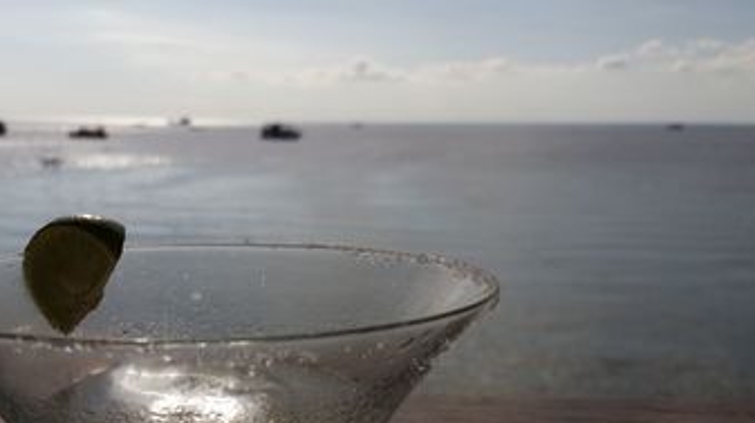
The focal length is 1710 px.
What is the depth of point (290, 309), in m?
0.35
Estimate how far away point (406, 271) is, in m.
0.35
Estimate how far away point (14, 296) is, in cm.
33.0
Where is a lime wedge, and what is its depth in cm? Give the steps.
Location: (70, 267)
Opposite edges: (45, 318), (97, 218)
Span in the image = sqrt((97 - 45)^2 + (318 - 218)^2) = 113 px
Actual span ≈ 2.2 cm
Depth = focal length * actual span / span in the image = 1710 * 2.2 / 113 = 33.3 cm
